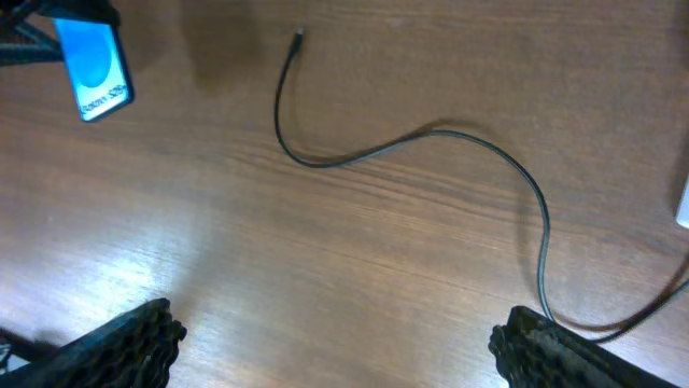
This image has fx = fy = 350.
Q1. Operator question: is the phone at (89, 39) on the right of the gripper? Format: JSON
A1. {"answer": false}

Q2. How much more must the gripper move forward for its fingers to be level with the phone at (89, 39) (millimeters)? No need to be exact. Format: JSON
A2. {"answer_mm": 284}

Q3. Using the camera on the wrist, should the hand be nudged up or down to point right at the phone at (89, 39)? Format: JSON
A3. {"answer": "up"}

